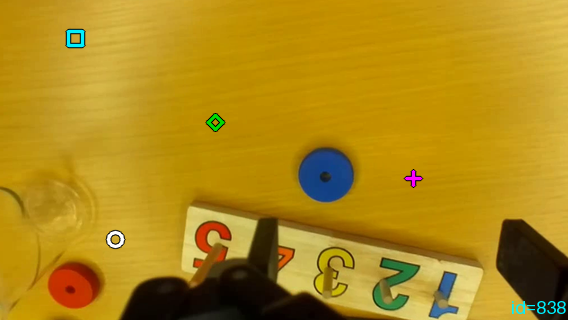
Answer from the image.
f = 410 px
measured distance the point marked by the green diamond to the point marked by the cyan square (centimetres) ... 10.7
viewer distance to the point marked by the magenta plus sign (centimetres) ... 28.5
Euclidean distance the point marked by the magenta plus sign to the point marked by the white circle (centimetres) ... 23.0
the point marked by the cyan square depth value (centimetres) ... 29.0
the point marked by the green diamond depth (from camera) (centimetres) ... 29.4
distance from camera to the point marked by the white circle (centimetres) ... 32.7
